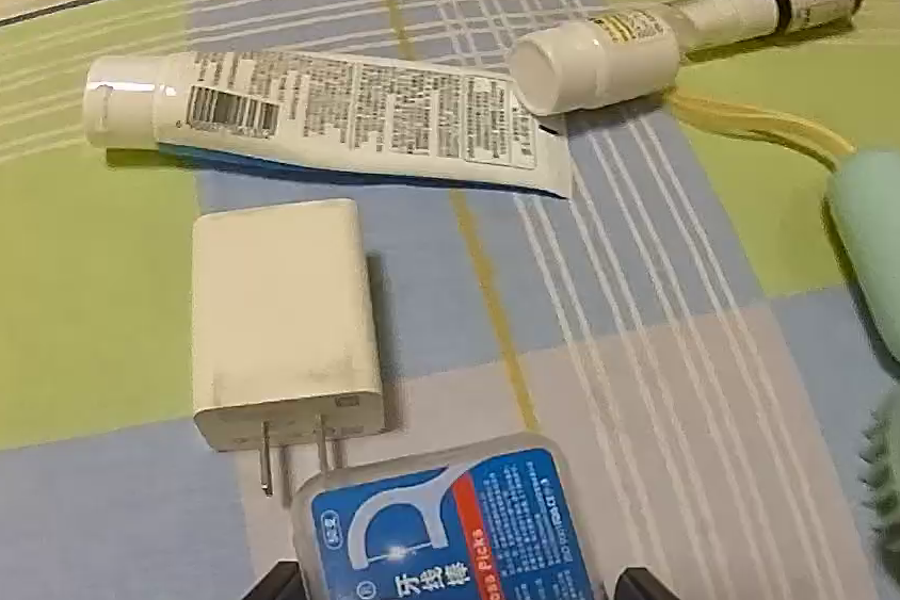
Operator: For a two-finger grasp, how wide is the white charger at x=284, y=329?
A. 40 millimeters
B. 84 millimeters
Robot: A
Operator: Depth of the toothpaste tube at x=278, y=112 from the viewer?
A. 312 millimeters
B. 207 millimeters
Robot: B
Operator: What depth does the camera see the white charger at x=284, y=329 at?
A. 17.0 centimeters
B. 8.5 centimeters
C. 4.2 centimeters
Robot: A
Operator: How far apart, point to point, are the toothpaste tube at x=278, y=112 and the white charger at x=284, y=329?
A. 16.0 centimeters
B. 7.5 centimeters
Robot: B
